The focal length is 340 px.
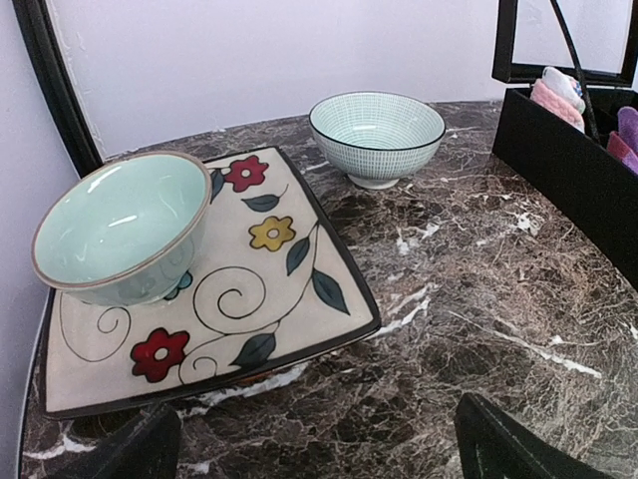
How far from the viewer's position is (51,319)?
0.186 metres

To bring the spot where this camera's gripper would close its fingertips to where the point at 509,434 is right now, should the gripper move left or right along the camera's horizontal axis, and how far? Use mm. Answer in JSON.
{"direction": "right", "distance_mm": 45}

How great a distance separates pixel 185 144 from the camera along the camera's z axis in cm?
37.3

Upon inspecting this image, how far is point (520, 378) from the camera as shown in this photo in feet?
0.531

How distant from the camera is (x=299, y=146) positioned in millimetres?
347

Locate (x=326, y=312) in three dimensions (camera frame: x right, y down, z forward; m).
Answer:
(0.009, 0.041, 0.191)

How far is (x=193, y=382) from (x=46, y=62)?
0.393m

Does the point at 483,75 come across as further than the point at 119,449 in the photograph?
Yes

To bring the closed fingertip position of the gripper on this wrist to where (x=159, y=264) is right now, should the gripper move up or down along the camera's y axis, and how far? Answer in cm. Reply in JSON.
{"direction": "up", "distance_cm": 4.2}

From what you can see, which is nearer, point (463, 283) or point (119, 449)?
point (119, 449)

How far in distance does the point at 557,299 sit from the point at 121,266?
0.298m

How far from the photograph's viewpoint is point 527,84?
28.3cm

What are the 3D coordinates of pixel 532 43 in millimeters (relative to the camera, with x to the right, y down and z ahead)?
(279, -248, 318)

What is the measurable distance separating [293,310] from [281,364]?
39 mm

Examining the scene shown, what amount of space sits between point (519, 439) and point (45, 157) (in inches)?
17.91

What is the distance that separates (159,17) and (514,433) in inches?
17.54

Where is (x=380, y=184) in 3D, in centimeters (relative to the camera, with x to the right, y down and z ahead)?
(5.7, -4.7, 27.7)

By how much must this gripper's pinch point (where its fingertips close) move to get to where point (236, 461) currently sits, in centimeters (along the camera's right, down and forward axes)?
(-3.9, 5.6, 5.1)

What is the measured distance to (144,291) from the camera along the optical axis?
0.554ft

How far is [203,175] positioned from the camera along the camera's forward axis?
19.3 cm

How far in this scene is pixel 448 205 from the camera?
0.271 m

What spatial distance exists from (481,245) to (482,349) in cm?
8.8

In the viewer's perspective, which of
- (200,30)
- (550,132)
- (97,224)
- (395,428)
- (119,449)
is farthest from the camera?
(200,30)

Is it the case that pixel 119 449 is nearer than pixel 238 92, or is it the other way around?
pixel 119 449

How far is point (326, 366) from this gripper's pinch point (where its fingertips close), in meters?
0.090

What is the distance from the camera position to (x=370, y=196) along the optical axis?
0.283m

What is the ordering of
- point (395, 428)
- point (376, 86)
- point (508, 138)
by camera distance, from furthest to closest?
point (376, 86) → point (508, 138) → point (395, 428)
